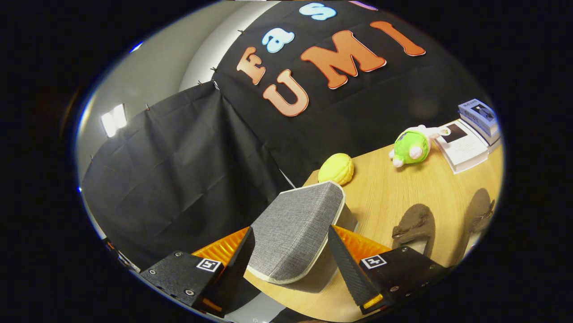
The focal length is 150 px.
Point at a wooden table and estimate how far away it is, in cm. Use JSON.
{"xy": [384, 193], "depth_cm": 36.9}
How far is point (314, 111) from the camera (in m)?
0.762
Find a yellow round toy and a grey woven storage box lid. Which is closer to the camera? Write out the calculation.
Yellow round toy: at (335, 168), depth ≈ 54.5 cm
Grey woven storage box lid: at (292, 229), depth ≈ 23.2 cm
Comparison: 23.2 < 54.5
Closer: grey woven storage box lid
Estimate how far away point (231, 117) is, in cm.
100.7
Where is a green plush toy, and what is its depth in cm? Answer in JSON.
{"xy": [412, 147], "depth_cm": 30.1}
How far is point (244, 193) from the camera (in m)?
0.907
